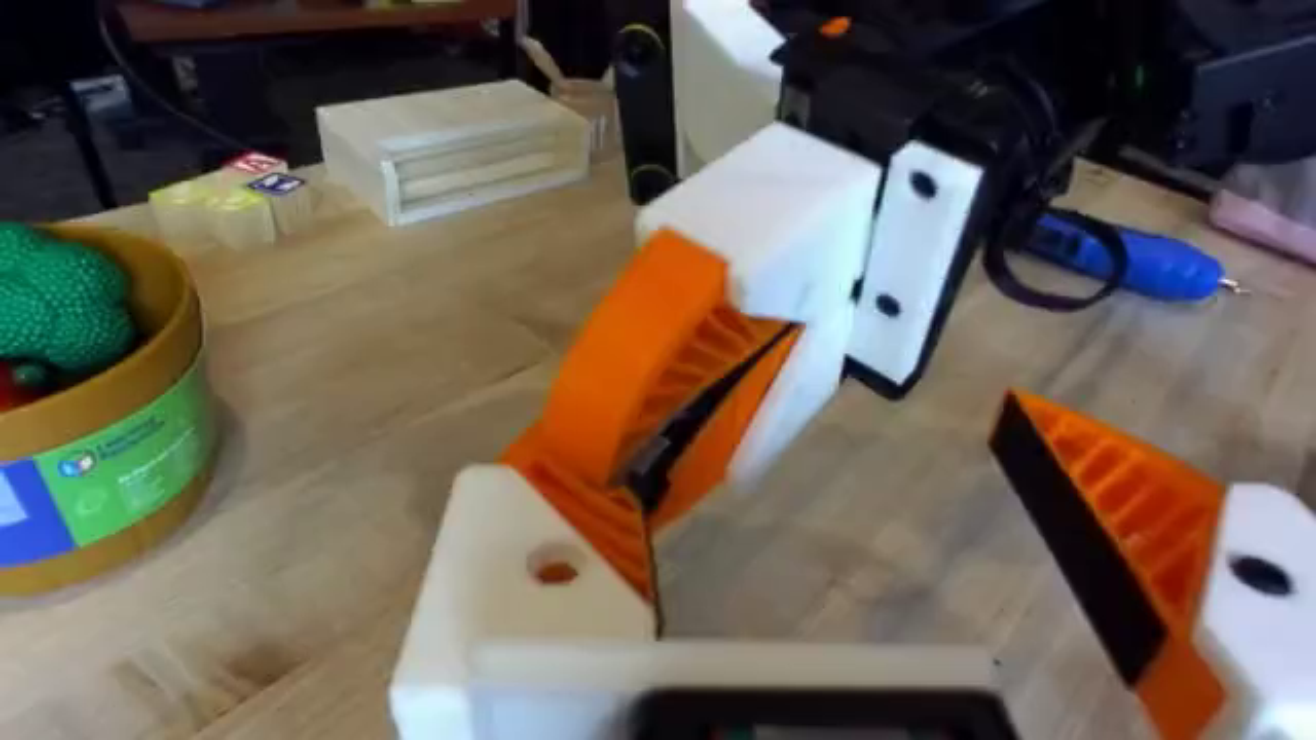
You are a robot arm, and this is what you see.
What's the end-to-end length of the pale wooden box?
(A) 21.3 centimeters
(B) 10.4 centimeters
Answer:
(A) 21.3 centimeters
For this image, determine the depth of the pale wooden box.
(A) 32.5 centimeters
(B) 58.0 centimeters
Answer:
(B) 58.0 centimeters
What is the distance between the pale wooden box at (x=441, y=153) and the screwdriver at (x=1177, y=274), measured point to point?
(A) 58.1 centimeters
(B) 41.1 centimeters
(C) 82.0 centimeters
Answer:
(A) 58.1 centimeters
